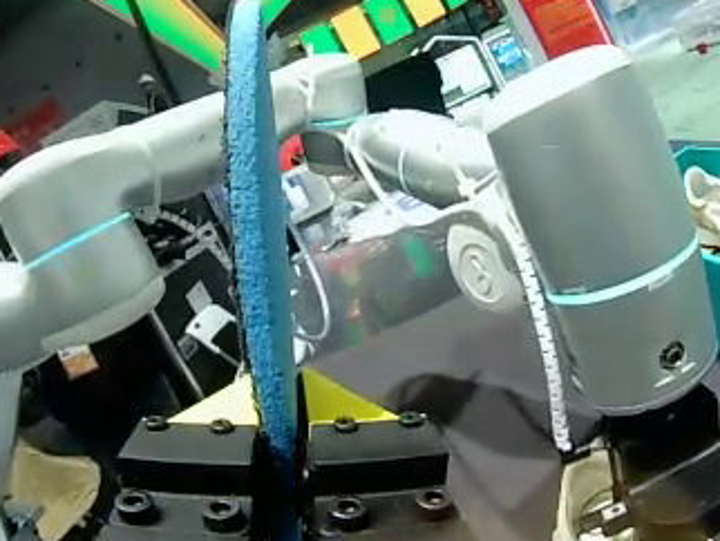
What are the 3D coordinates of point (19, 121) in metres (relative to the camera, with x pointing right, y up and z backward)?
(-5.205, 2.168, -5.642)

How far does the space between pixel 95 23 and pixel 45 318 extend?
306.58 inches

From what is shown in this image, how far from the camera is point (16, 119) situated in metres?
5.627

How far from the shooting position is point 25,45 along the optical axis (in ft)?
18.099

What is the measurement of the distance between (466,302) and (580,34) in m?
7.360

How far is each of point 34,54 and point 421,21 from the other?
649.3cm

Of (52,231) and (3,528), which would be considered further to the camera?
(3,528)

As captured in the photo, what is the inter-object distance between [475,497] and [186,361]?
1.892 meters

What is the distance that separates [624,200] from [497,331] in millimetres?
695

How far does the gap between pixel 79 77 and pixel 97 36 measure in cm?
73.5

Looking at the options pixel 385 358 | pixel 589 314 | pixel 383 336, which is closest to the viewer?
pixel 589 314

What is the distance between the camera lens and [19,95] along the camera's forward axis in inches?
219.90

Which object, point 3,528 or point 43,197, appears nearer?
point 43,197

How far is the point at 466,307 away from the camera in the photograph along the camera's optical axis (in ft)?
3.341

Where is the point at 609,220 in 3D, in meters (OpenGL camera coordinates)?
(0.117, 0.019, -0.199)

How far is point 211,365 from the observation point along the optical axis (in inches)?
87.04

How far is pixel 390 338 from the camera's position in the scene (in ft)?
3.457

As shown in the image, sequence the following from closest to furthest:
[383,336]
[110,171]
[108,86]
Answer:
[110,171], [383,336], [108,86]

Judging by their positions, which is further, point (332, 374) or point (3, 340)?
point (332, 374)

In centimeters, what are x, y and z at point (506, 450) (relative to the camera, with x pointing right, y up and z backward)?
(19.6, -23.7, -57.0)

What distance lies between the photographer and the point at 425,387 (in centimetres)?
80.2

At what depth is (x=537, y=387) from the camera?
25.69 inches

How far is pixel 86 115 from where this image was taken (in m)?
4.644
